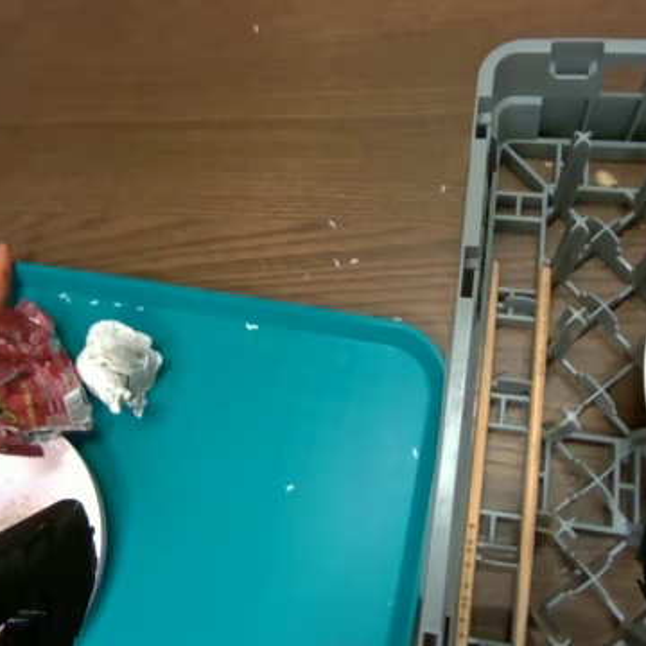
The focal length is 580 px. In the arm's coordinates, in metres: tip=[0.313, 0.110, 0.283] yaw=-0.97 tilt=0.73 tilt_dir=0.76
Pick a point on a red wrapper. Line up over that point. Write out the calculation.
Red wrapper: pixel (36, 404)
Spot straight below the gripper: (431, 506)
Offset right in the image ≈ -0.274 m
Offset up in the image ≈ 0.065 m
Image right, in the arm's axes = (cos(yaw), sin(yaw)) = (cos(-0.97), sin(-0.97)) = (0.565, -0.825)
Image up, in the arm's axes = (-sin(yaw), cos(yaw)) = (0.825, 0.565)
Move = offset right × image right + offset up × image up = -0.274 × (0.565, -0.825) + 0.065 × (0.825, 0.565) = (-0.101, 0.263) m
Goal = tip + move = (0.313, 0.110) + (-0.101, 0.263) = (0.212, 0.373) m
Length of the move = √((-0.101)² + 0.263²) = 0.282 m
Lined up before moving (within 0.02 m)? 0.282 ≥ 0.02, so no
